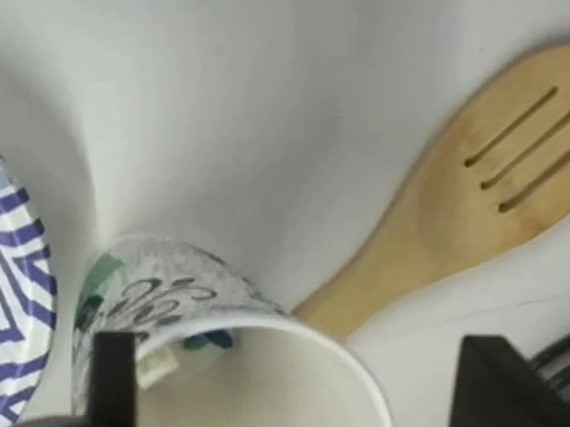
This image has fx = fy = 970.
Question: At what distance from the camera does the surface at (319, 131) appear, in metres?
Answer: It's roughly 0.362 metres from the lens.

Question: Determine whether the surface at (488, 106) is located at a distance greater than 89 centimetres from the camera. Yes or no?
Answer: no

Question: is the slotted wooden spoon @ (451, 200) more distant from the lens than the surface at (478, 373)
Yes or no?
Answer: yes

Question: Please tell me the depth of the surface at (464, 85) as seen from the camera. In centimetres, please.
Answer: Around 37.5 centimetres.

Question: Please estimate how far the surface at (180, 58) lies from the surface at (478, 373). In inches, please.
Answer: ~8.0 inches

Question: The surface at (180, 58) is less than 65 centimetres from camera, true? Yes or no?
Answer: yes

